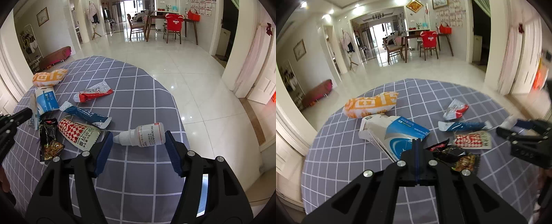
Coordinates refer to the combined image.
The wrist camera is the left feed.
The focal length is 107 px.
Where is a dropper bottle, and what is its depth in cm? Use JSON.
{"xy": [143, 136], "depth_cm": 9.9}
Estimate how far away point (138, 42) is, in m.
2.307
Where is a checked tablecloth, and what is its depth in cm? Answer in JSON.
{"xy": [141, 96], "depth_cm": 16.0}
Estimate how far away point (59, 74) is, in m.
0.203
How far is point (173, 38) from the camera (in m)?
2.478
